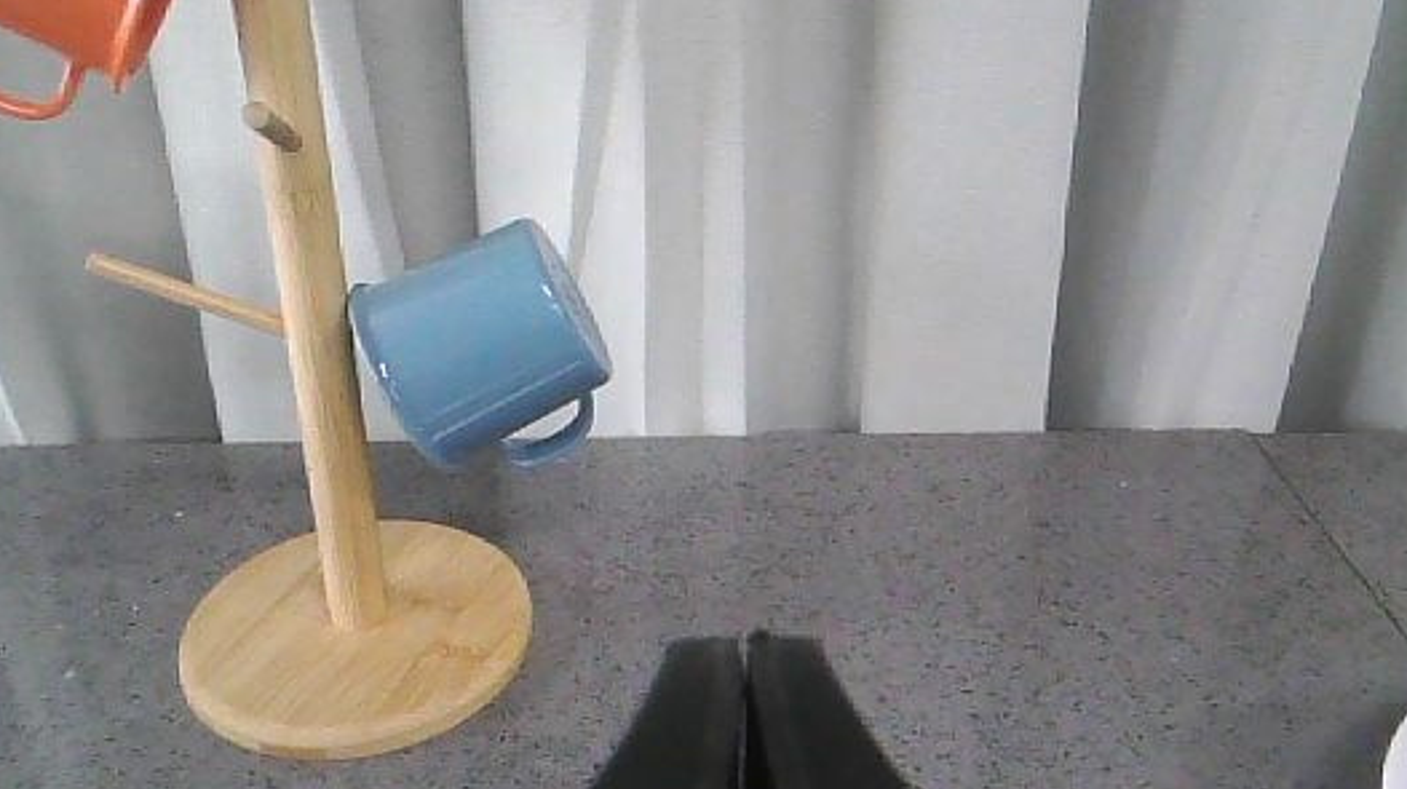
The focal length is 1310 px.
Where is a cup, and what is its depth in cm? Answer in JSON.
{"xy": [482, 341], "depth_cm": 44.5}
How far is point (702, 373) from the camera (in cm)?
65.8
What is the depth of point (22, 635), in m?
0.52
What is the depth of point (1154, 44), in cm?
58.9
